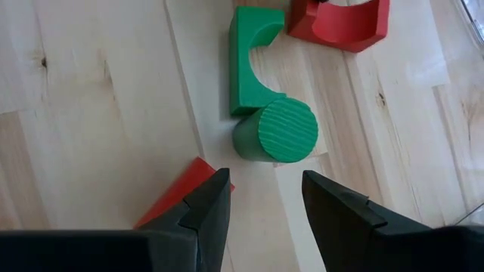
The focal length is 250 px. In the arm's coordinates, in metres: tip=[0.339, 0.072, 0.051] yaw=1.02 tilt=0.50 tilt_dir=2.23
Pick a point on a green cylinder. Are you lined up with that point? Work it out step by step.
Green cylinder: pixel (276, 134)
Spot straight below the gripper: (246, 173)
Offset right in the picture: about 0.002 m
Offset up in the picture: about 0.019 m
Picture right, in the arm's axes = (cos(yaw), sin(yaw)) = (cos(1.02), sin(1.02)) = (0.523, 0.852)
Picture up, in the arm's axes = (-sin(yaw), cos(yaw)) = (-0.852, 0.523)
Move = offset right * picture right + offset up * picture up = 0.002 * (0.523, 0.852) + 0.019 * (-0.852, 0.523) = (-0.015, 0.012) m
Goal = tip + move = (0.339, 0.072) + (-0.015, 0.012) = (0.324, 0.084) m
Length of the move = sqrt((-0.015)^2 + 0.012^2) = 0.019 m
Lined up (within 0.02 m)? 0.019 < 0.02, so yes
